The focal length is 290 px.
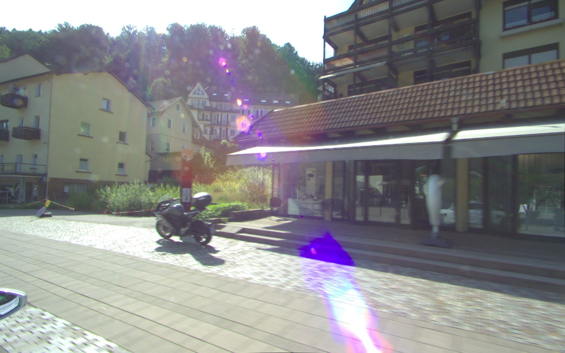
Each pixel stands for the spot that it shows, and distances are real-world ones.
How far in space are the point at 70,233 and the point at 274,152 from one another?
6872mm

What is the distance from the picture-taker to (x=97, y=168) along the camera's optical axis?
32.3m

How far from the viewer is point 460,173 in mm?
8522

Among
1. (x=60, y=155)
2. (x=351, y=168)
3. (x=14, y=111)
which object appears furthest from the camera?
(x=14, y=111)

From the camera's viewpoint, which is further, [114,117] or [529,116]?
[114,117]

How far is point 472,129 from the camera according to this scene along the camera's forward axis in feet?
23.3

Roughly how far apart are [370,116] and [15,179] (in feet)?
122

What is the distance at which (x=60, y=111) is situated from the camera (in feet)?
94.3

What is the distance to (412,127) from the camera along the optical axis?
8.42 metres

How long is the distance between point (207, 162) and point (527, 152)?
128ft

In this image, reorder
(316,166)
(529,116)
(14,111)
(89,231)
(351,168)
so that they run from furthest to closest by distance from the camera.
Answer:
1. (14,111)
2. (316,166)
3. (351,168)
4. (89,231)
5. (529,116)

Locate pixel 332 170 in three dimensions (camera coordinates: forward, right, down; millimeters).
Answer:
(10985, 1902, -408)

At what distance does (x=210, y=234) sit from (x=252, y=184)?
1294 cm

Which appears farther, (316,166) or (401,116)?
(316,166)

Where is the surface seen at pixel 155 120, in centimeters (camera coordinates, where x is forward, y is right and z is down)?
(4495, -1983, -924)

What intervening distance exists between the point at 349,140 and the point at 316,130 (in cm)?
118

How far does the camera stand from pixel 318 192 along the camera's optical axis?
506 inches

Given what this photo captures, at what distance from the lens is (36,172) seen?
1132 inches

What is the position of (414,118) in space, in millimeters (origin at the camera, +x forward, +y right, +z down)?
(8042, 3662, -1694)

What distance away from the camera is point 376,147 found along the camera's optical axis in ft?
22.7

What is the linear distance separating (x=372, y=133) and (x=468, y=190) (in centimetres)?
340

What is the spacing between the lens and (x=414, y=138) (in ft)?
24.6

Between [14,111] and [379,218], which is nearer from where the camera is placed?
[379,218]
